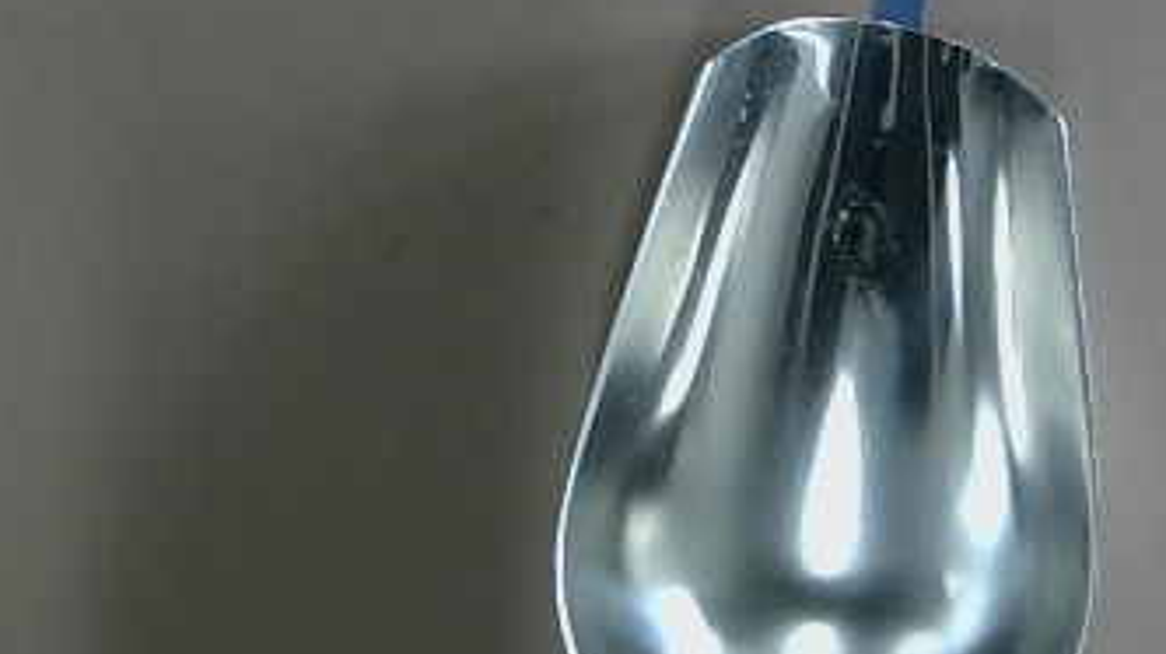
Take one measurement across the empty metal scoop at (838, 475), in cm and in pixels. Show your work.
Real size ~ 9.8 cm
Endpoints: (568, 475), (1094, 475)
Apparent size = 1094 - 568 = 526 px
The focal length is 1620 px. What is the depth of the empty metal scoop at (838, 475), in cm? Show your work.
Depth = focal length * real size / apparent size = 1620 * 9.8 / 526 = 30.2 cm
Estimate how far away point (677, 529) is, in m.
0.301
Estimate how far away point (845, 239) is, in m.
0.305
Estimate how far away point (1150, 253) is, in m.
0.324
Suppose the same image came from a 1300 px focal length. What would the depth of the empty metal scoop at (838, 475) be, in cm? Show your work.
Depth = focal length * real size / apparent size = 1300 * 9.8 / 526 = 24.2 cm
